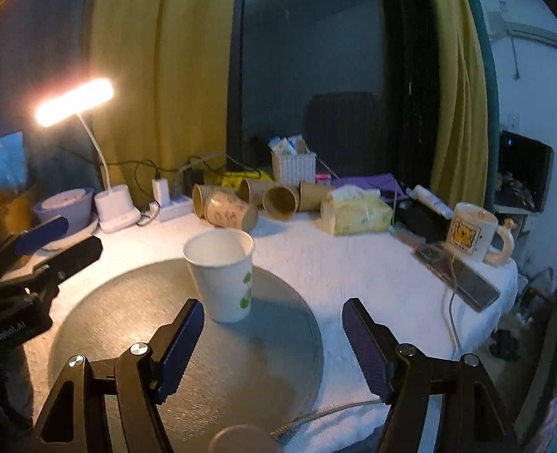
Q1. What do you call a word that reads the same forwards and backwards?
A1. A palindrome

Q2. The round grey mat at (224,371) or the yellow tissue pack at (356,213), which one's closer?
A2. the round grey mat

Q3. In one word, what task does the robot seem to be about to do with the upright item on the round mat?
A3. Grasping

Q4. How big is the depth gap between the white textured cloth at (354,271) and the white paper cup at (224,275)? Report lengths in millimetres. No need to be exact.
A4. around 127 millimetres

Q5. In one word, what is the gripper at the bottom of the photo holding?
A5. Nothing

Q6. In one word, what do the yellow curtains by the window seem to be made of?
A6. Fabric

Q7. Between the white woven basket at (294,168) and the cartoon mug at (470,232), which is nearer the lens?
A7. the cartoon mug

